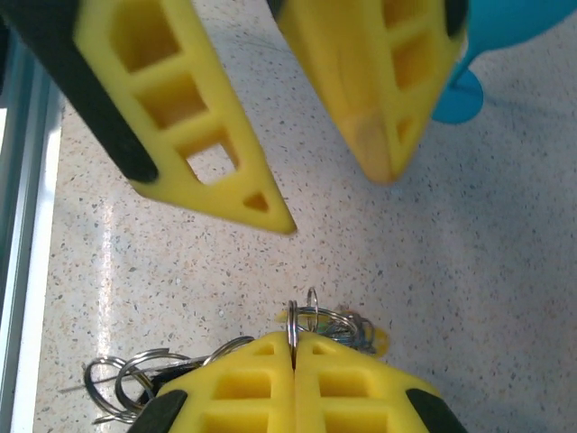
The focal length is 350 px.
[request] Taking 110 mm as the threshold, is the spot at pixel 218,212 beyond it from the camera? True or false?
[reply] false
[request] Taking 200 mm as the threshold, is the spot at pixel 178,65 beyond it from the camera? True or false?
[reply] false
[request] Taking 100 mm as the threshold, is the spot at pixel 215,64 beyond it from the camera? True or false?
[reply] false
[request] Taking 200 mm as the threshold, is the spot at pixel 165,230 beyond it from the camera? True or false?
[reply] true
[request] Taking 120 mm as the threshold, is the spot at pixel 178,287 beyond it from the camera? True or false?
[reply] true
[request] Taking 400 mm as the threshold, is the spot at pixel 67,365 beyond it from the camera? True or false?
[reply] false
